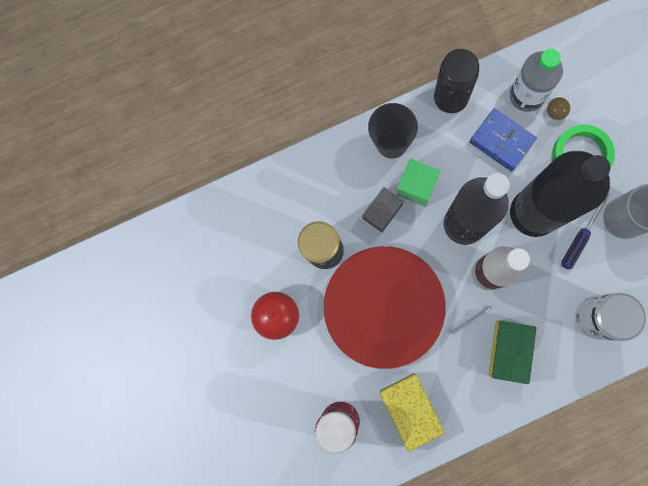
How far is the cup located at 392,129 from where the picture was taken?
About 106.9 centimetres
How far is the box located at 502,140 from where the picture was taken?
About 102.5 centimetres
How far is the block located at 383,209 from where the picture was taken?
About 101.9 centimetres
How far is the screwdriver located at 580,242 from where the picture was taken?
About 99.5 centimetres
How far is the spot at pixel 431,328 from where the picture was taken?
About 100.6 centimetres
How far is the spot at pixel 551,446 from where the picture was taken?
About 158.1 centimetres
